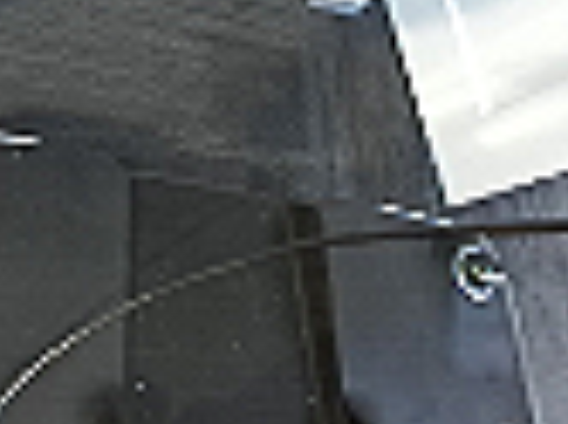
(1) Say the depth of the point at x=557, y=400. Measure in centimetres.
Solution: 109.3 centimeters.
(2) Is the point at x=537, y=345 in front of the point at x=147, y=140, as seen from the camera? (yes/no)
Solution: No.
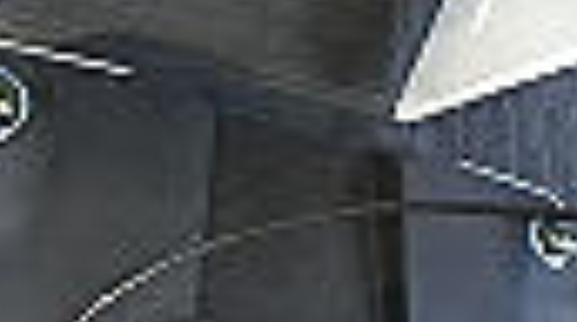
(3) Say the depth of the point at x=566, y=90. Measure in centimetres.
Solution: 112.1 centimeters.
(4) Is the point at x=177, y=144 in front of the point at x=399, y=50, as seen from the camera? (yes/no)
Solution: Yes.
